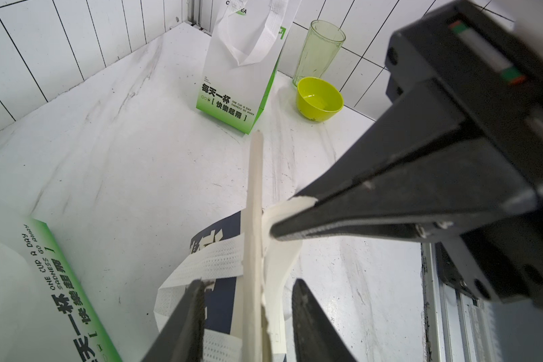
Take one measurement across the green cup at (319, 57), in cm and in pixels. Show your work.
Physical size ≈ 6.9 cm
Endpoints: (302, 51), (331, 61)
Size in pixels = sqrt((331 - 302)^2 + (61 - 51)^2) = 31 px
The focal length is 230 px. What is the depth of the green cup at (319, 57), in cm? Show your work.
Depth = focal length * physical size / size in pixels = 230 * 6.9 / 31 = 51.2 cm
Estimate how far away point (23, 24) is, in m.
0.333
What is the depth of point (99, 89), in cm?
43.4
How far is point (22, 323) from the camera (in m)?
0.150
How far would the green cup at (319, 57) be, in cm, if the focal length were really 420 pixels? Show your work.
Depth = focal length * physical size / size in pixels = 420 * 6.9 / 31 = 93.5 cm
